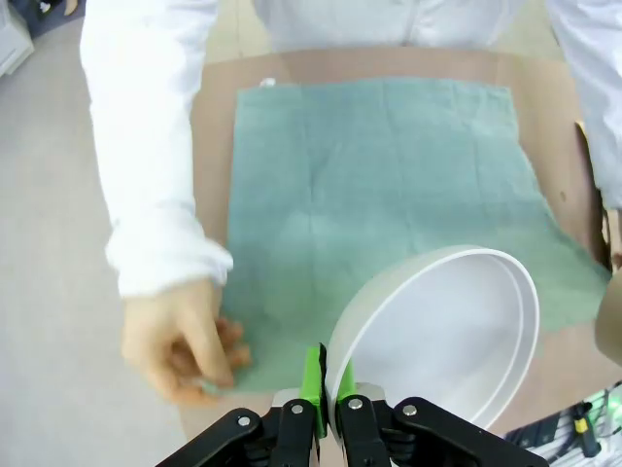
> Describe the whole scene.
A gripper with black and bright green parts holds a pale bowl by its rim over a cloth spread on a brown surface. Someone in white long sleeves is on the far side, with one hand near the edge of the cloth. Pale flooring shows on the left.
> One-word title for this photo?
Handling
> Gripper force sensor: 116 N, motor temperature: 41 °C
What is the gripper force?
The gripper force reads 116 N.
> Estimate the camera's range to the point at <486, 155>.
488 millimeters
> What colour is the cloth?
The cloth is a muted green.
